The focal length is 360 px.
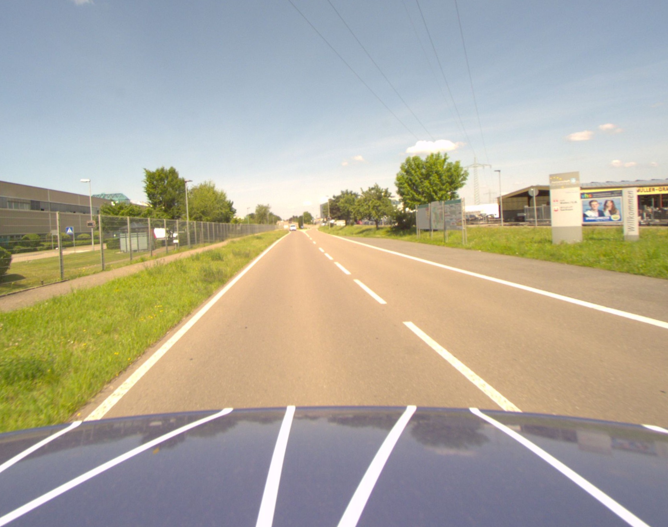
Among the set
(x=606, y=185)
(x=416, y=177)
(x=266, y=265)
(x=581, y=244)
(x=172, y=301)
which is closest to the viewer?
(x=172, y=301)

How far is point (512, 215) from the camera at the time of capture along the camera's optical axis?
196 feet

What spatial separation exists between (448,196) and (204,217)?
73.8ft

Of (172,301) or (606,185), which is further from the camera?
(606,185)

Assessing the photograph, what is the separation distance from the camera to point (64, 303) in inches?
264

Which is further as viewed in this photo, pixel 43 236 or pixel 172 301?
pixel 43 236

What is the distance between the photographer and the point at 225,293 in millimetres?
8717

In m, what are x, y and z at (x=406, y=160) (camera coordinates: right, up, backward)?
(6.38, 9.53, -32.92)

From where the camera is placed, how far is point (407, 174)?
34.3 m

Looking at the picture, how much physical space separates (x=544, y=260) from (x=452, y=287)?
658 cm

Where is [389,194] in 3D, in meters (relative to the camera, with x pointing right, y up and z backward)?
(6.52, 8.57, -44.47)

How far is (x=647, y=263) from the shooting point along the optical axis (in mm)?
11311

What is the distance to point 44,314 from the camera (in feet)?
18.6

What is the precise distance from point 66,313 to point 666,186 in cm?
6088

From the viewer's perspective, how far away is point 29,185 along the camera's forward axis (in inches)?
1926

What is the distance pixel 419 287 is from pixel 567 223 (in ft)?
34.0

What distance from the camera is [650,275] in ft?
33.8

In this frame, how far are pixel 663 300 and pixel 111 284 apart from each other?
39.9ft

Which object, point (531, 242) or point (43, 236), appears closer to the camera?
point (43, 236)

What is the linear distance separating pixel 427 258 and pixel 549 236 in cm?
841

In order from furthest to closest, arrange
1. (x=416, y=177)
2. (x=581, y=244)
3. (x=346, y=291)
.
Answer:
(x=416, y=177)
(x=581, y=244)
(x=346, y=291)

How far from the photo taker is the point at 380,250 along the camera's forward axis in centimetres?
2099

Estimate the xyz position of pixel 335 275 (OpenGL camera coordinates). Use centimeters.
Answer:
(-4, -35, -1178)
